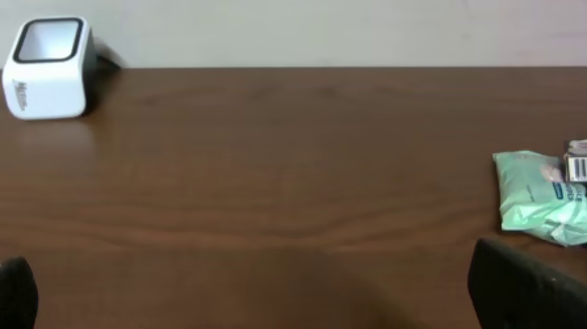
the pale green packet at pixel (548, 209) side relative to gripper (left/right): right
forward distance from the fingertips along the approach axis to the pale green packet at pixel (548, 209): 0.19 meters
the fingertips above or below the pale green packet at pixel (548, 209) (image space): below
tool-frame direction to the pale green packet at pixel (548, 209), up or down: down
